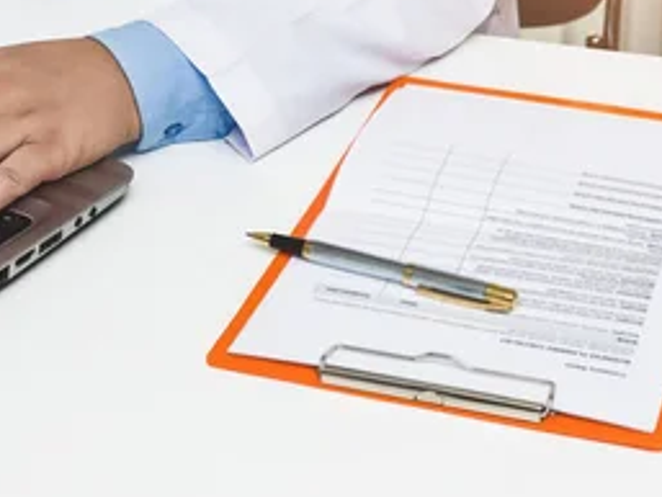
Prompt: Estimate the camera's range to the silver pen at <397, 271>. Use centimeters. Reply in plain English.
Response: From the lens, the silver pen at <397, 271> is about 128.5 centimeters away.

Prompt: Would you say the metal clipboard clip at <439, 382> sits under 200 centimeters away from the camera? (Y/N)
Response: Y

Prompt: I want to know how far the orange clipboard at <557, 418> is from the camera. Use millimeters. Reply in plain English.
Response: Relative to the camera, the orange clipboard at <557, 418> sits at a depth of 1180 millimeters.

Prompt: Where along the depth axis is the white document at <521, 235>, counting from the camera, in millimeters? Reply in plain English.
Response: The white document at <521, 235> sits 1322 millimeters from the camera.

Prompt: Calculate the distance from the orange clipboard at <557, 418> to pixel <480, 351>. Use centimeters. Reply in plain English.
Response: The distance separating the orange clipboard at <557, 418> and pixel <480, 351> is roughly 6.3 centimeters.

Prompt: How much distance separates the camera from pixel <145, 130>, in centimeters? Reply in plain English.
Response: Pixel <145, 130> is at a depth of 143.4 centimeters.

